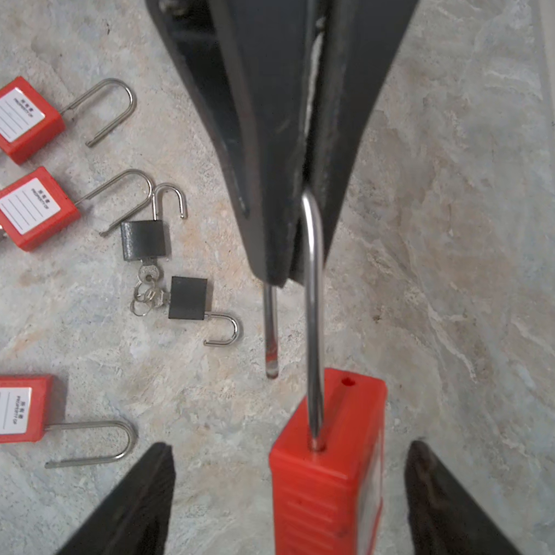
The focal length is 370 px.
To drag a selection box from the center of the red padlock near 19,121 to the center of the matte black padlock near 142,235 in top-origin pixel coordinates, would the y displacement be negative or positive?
positive
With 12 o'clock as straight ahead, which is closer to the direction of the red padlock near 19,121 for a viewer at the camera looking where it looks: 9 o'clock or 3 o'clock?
9 o'clock
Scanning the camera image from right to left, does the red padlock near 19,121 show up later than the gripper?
yes
